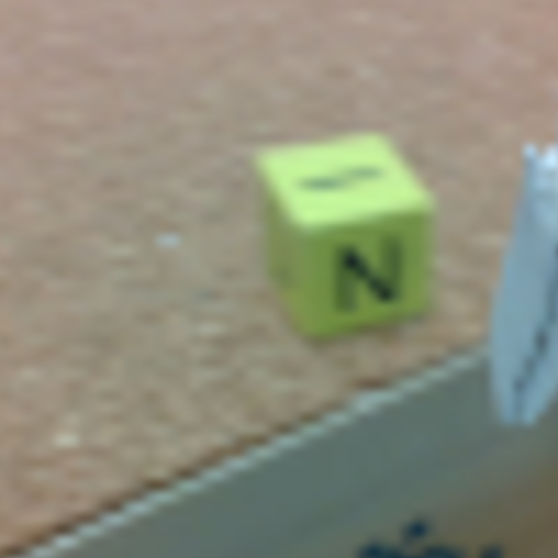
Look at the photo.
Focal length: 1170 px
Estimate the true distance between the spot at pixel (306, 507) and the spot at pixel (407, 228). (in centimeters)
Approx. 7.7 cm
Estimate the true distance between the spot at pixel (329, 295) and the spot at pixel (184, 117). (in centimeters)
Approx. 11.8 cm
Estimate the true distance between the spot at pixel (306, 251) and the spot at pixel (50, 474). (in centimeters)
Approx. 8.0 cm
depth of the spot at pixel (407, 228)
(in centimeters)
Approx. 28.9 cm
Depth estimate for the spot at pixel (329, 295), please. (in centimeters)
Approx. 29.4 cm
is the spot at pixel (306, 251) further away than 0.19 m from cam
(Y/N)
Y
